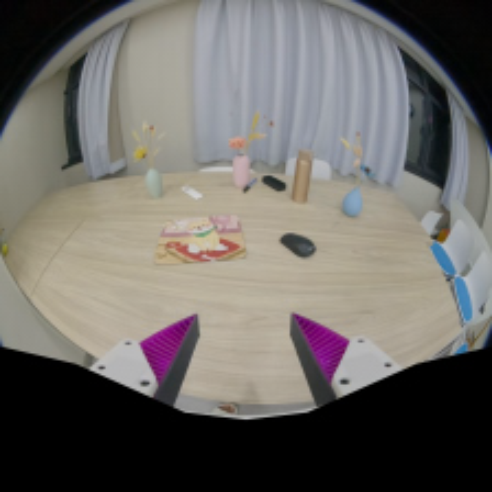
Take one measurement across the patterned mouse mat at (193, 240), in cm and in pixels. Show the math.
True span ≈ 25.3 cm
Edges: (159, 243), (243, 236)
Span in pixels = √((243 − 159)² + (243 − 236)²) = 84 px
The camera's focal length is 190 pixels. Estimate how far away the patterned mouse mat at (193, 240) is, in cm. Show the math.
Distance from the camera = focal length × true span / span in pixels = 190 × 25.3 / 84 = 57.2 cm
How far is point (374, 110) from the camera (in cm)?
86.0
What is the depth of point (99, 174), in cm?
116.5
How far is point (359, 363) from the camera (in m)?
0.071
